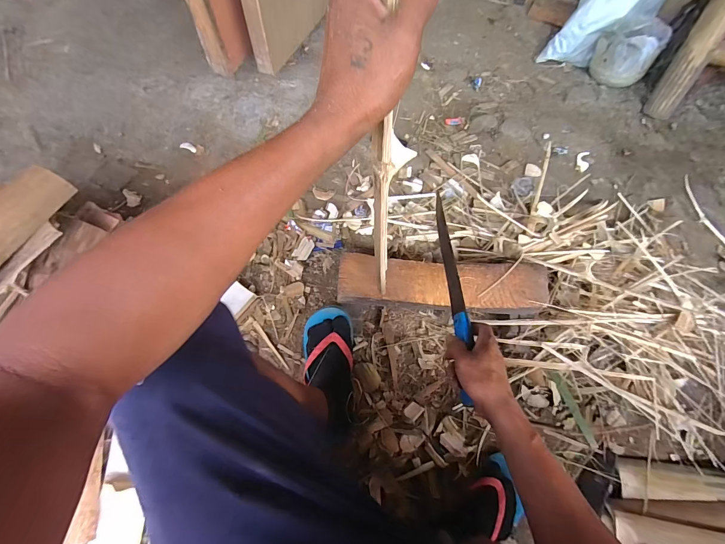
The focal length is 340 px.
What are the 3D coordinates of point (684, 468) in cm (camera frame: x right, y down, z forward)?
(67.5, 41.2, 70.6)

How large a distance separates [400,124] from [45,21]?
1.375m

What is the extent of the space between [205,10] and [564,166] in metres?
1.073

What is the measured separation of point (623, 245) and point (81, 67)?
166.8 centimetres

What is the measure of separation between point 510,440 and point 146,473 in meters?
0.359

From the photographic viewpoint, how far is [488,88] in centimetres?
116.8

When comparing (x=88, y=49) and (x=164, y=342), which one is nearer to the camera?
(x=164, y=342)

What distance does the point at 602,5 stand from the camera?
104.9cm

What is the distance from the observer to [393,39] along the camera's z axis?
207 millimetres

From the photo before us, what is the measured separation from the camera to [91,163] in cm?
91.2

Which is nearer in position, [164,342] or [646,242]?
[164,342]

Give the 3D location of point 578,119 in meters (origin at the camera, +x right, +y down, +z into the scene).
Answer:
(0.697, -0.493, 1.089)

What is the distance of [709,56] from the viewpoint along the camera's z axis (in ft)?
3.183

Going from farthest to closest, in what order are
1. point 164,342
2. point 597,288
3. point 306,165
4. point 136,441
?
1. point 597,288
2. point 136,441
3. point 306,165
4. point 164,342

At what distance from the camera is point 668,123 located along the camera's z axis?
111.5 cm

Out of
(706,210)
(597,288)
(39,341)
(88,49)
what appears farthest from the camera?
(88,49)

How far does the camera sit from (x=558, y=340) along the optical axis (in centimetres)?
73.0

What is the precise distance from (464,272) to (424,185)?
0.331m

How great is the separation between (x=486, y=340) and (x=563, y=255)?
477mm

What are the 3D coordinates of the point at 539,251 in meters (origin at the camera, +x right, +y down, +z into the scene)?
(0.423, -0.048, 0.805)

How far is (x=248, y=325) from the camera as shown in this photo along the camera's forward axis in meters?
0.736

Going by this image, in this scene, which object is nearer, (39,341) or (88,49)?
(39,341)

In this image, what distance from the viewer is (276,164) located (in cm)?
22.0
